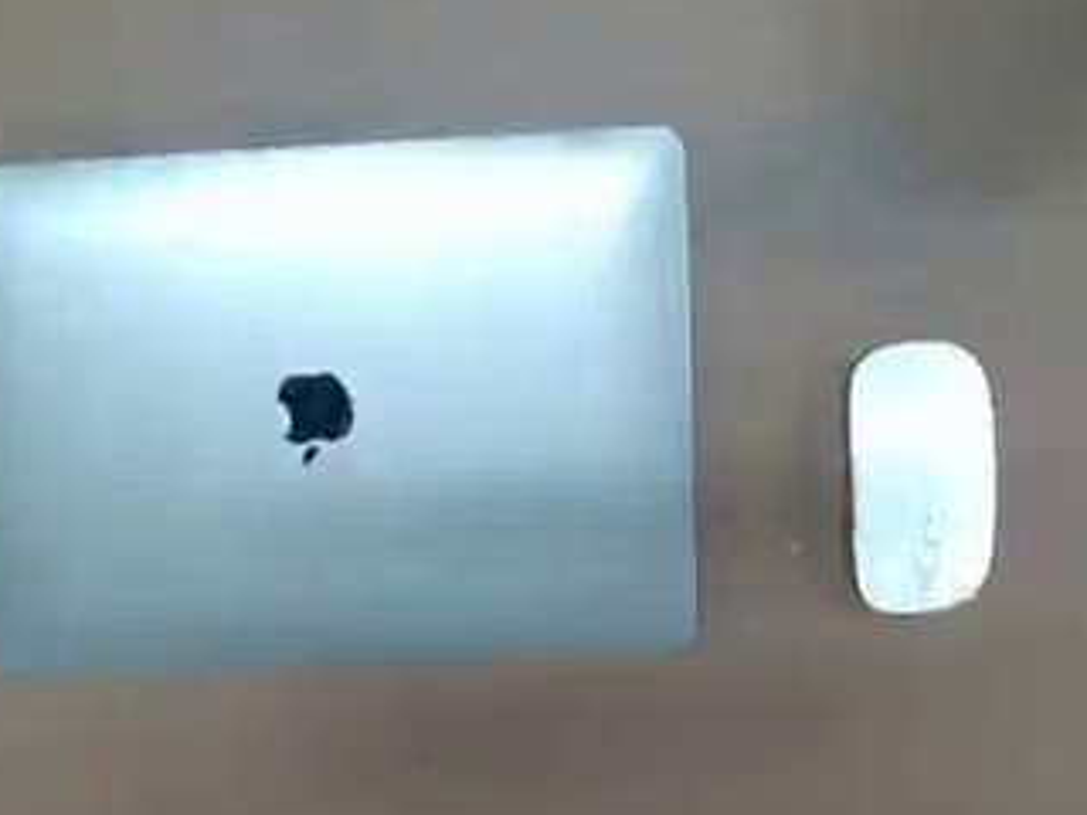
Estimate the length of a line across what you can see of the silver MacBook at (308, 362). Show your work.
Real span ≈ 20.8 cm
Edge pixels: (297, 151), (325, 659)
Apparent span = √((325 - 297)² + (659 - 151)²) = 509 px
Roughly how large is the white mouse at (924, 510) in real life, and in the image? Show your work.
Real span ≈ 11.2 cm
Edge pixels: (917, 341), (929, 612)
Apparent span = √((929 - 917)² + (612 - 341)²) = 271 px
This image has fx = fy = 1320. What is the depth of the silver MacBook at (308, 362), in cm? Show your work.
Distance from the camera = focal length · real span / apparent span = 1320 · 20.8 / 509 = 53.9 cm
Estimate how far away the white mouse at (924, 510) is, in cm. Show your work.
Distance from the camera = focal length · real span / apparent span = 1320 · 11.2 / 271 = 54.6 cm
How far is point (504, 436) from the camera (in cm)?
54.0
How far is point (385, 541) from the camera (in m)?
0.551
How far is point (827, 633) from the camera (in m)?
0.565
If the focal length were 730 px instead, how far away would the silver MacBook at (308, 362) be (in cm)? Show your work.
Distance from the camera = focal length · real span / apparent span = 730 · 20.8 / 509 = 29.8 cm
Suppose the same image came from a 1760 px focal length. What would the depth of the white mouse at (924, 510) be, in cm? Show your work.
Distance from the camera = focal length · real span / apparent span = 1760 · 11.2 / 271 = 72.7 cm
